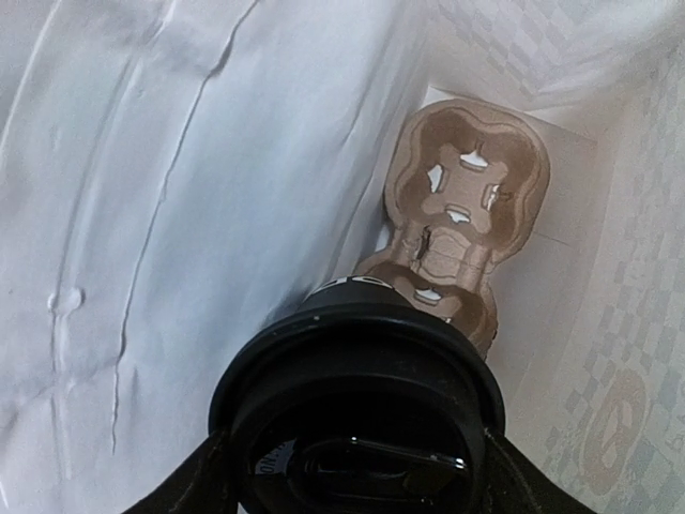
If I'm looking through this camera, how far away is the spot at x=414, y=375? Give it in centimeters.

Relative to the camera, the spot at x=414, y=375 sits at a depth of 7.6 cm.

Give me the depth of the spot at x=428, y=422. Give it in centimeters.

The distance from the camera to the spot at x=428, y=422 is 7.6 cm.

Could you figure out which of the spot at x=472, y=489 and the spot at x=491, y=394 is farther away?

When the spot at x=472, y=489 and the spot at x=491, y=394 are compared by camera distance, the farther is the spot at x=491, y=394.

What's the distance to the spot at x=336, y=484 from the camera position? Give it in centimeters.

The camera sees the spot at x=336, y=484 at a depth of 8.0 cm.

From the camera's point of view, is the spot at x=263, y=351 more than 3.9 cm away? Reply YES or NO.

YES

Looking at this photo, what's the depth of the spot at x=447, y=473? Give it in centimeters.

The spot at x=447, y=473 lies at roughly 7.6 cm from the camera.

